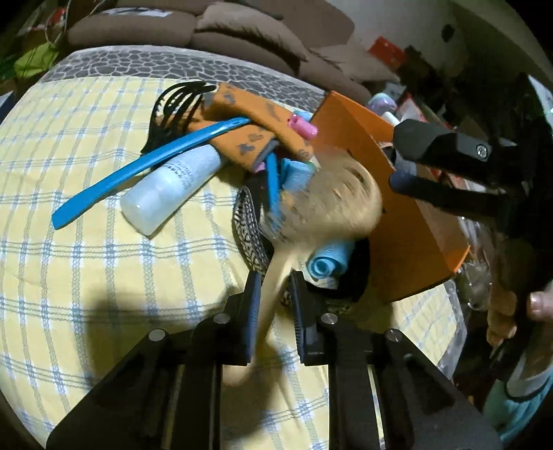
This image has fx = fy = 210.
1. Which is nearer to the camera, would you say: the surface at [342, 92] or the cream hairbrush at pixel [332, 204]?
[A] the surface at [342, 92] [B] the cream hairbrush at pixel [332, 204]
B
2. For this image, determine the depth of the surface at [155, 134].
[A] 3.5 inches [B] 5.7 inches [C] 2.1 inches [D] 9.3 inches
B
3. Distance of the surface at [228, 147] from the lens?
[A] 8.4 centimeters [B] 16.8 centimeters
B
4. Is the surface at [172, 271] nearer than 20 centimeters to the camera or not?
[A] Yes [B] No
A
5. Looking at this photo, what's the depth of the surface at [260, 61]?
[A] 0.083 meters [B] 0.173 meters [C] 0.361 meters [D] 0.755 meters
D
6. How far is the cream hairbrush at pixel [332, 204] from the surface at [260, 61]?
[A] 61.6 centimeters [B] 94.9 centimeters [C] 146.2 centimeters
B
